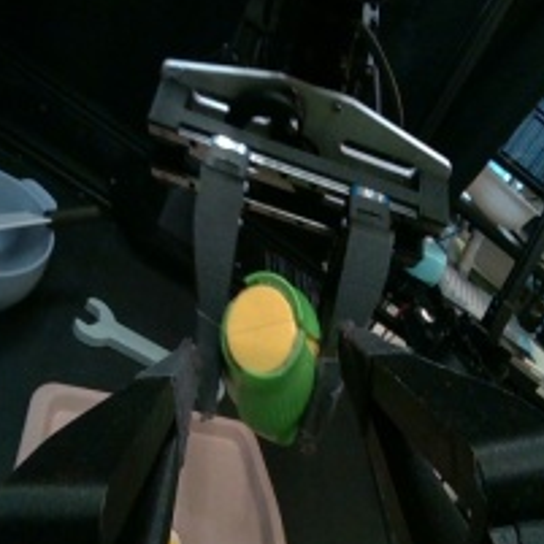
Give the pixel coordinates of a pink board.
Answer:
(225, 518)

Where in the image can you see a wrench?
(109, 334)

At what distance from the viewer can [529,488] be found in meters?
0.07

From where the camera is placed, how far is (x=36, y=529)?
0.07m

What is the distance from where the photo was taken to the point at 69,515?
0.07 metres

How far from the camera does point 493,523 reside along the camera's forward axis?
72 mm
